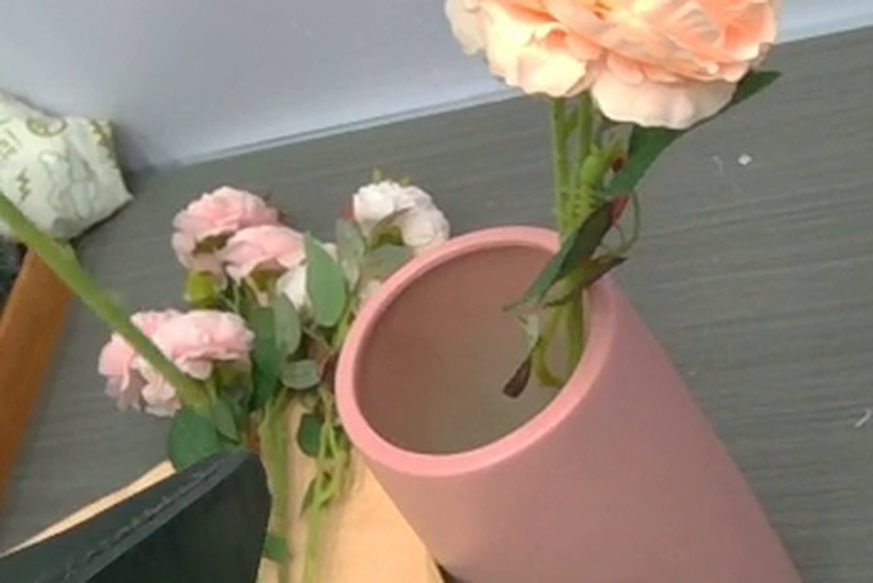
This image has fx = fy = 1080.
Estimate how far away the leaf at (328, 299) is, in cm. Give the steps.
Real span: about 5.0 cm
Opposite edges: (326, 248), (330, 327)
Span in pixels = sqrt((330 - 326)^2 + (327 - 248)^2) = 79 px
Distance from the camera = focal length * real span / span in pixels = 1080 * 5.0 / 79 = 68.4 cm
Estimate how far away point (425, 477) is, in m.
0.288
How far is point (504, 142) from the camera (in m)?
0.778
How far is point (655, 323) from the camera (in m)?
0.641
